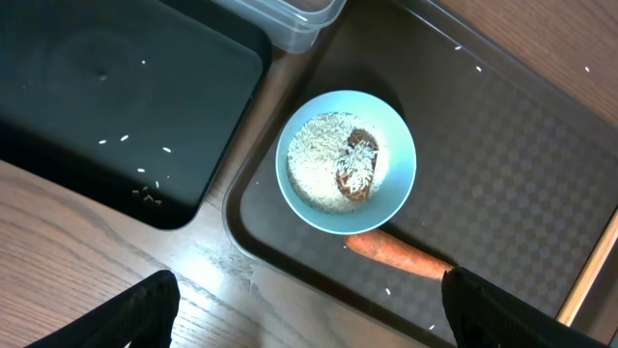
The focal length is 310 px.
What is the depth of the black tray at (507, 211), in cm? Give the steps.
Physical size ≈ 30.5 cm
Edge pixels: (360, 310), (503, 52)
Size in pixels = √((503 − 360)² + (310 − 52)²) = 295 px
Distance from the camera = focal length × physical size / size in pixels = 310 × 30.5 / 295 = 32.1 cm
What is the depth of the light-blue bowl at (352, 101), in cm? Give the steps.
Physical size ≈ 12.2 cm
Edge pixels: (346, 91), (346, 234)
Size in pixels = 234 − 91 = 143 px
Distance from the camera = focal length × physical size / size in pixels = 310 × 12.2 / 143 = 26.4 cm
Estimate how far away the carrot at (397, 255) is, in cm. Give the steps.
Physical size ≈ 2.4 cm
Edge pixels: (394, 265), (403, 242)
Size in pixels = √((403 − 394)² + (265 − 242)²) = 25 px
Distance from the camera = focal length × physical size / size in pixels = 310 × 2.4 / 25 = 29.8 cm
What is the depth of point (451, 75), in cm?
32.1
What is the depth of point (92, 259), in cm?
28.7
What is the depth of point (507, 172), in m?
0.332
